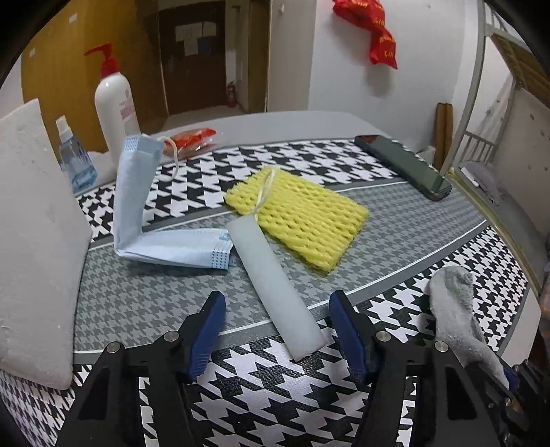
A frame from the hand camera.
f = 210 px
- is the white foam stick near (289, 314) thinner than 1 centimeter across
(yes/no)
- no
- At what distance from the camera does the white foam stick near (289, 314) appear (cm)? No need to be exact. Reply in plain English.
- About 12 centimeters from the camera.
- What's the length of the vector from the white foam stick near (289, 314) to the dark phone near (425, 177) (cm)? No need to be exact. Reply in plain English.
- Just about 26 centimeters.
